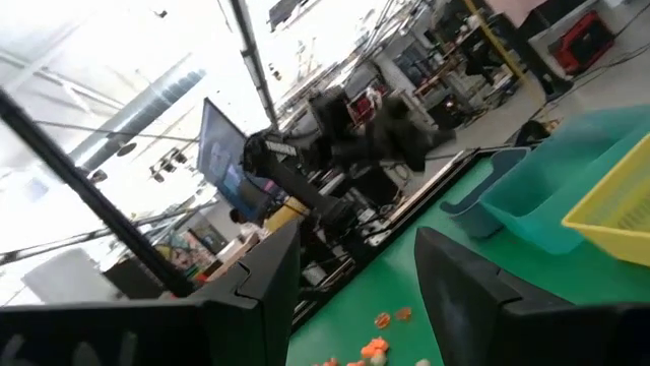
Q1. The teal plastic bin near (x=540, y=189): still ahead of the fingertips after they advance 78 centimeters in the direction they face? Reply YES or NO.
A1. NO.

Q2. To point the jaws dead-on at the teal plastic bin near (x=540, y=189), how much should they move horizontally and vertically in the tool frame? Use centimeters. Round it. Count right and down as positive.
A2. (28, 11)

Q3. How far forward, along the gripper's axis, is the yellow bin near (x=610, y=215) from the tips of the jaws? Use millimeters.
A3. 190

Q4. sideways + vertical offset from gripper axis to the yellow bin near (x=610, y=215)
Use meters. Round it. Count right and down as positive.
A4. (0.27, 0.08)

